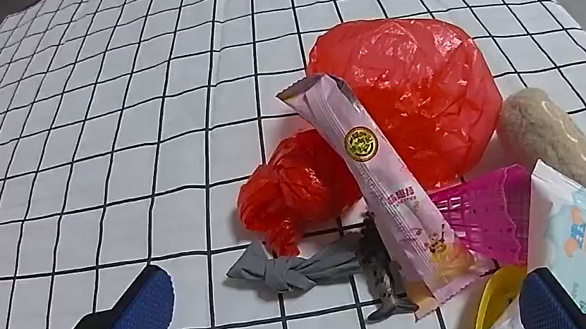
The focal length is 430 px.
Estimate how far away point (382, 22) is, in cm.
22.0
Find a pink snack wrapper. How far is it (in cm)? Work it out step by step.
Position in the image: (419, 238)
Edge pixels: (317, 74), (456, 292)
Apparent span = √((456 - 317)² + (292 - 74)²) = 259 px
Actual span ≈ 12.6 cm
Depth = focal length × actual span / apparent span = 430 × 12.6 / 259 = 20.9 cm
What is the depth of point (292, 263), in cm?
21.5
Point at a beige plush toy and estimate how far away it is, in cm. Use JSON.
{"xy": [532, 127], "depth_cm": 20.7}
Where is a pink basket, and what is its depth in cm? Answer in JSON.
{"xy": [486, 210], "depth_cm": 19.1}
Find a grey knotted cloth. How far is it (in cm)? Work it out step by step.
Position in the image: (285, 273)
Edge pixels: (229, 269), (360, 263)
Apparent span = √((360 - 229)² + (269 - 263)²) = 131 px
Actual span ≈ 6.7 cm
Depth = focal length × actual span / apparent span = 430 × 6.7 / 131 = 22.0 cm
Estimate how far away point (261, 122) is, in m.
0.293
